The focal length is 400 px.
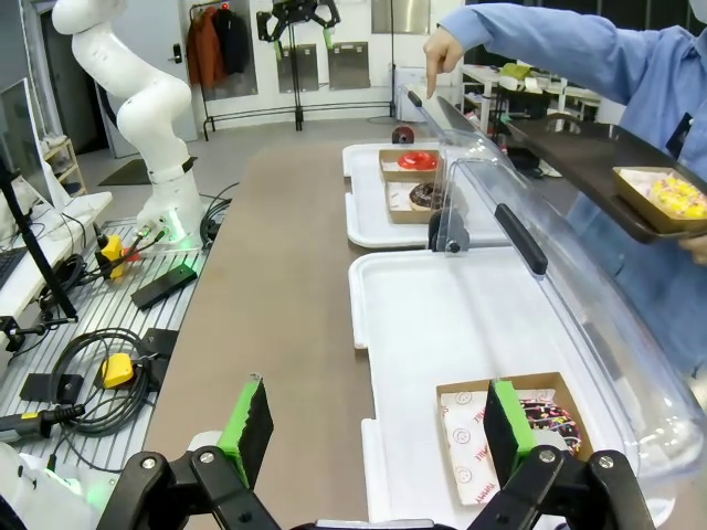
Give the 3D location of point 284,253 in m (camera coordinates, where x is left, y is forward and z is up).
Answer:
(0.116, 0.656, 0.034)

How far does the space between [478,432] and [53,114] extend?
507.9cm

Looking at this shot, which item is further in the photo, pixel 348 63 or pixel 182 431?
pixel 348 63

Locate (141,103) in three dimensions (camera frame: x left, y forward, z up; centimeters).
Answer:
(46.0, 72.7, 37.0)

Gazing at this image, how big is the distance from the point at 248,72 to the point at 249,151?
1.10 m

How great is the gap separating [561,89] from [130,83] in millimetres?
3012

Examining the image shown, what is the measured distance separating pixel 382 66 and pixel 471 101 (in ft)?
3.93

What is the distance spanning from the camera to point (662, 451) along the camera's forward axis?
6.82 inches

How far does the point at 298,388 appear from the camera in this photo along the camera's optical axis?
1.450ft

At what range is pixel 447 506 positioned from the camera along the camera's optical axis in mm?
317

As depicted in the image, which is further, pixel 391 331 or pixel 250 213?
pixel 250 213

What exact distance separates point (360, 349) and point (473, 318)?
154mm

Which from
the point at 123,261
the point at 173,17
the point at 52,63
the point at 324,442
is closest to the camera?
the point at 324,442

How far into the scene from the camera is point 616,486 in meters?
0.07

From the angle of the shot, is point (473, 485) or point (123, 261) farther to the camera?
point (123, 261)

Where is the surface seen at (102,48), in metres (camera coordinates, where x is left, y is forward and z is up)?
(0.545, 0.643, 0.489)

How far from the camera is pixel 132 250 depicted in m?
0.86

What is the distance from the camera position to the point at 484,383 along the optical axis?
399mm

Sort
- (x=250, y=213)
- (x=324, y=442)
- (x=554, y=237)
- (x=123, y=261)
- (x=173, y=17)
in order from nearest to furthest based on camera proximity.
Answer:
(x=554, y=237), (x=324, y=442), (x=250, y=213), (x=123, y=261), (x=173, y=17)

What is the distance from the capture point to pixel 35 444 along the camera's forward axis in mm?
488

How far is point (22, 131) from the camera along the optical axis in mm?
735

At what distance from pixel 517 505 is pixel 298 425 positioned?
36.3 centimetres

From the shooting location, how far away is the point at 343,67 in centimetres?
386.4
